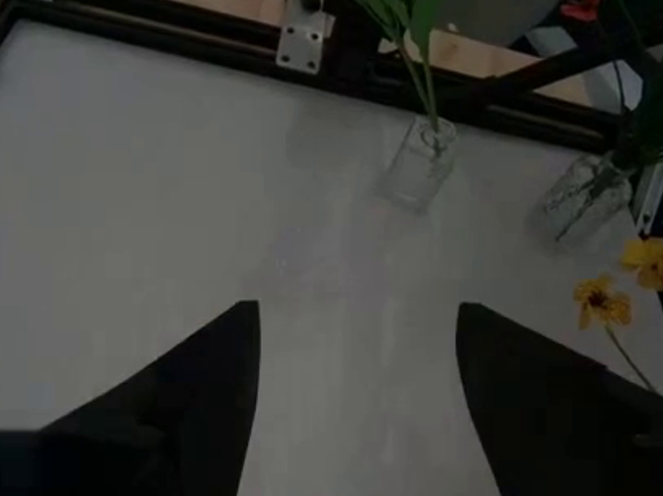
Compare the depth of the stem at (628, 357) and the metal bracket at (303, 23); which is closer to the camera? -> Weighing the stem at (628, 357) against the metal bracket at (303, 23) for camera distance, the nearer is the stem.
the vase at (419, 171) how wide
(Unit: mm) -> Width-wise, the vase at (419, 171) comes in at 54 mm.
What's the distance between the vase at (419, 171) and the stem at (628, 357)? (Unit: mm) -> Going straight from the vase at (419, 171) to the stem at (628, 357) covers 275 mm.
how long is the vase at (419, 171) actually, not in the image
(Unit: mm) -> At full length, the vase at (419, 171) measures close to 97 mm.
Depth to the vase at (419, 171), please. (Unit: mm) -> The vase at (419, 171) lies at roughly 505 mm from the camera.
